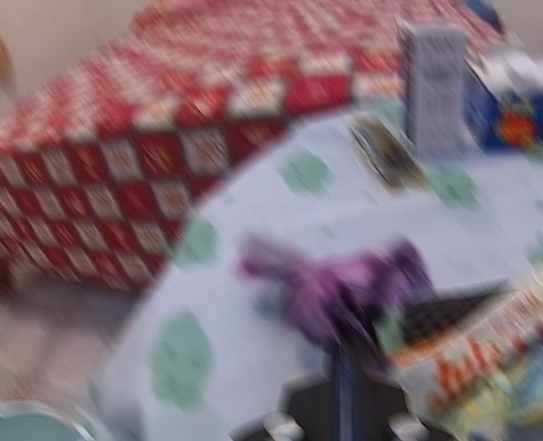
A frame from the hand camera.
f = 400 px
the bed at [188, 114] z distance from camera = 63.9 cm
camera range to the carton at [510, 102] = 32.0 cm
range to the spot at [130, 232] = 86.0 cm
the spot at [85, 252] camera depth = 96.3 cm
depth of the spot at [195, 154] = 67.7 cm
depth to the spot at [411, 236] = 28.1 cm
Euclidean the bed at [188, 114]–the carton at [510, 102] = 48.7 cm
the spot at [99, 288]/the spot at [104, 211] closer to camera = the spot at [104, 211]
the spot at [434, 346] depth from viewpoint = 17.0 cm
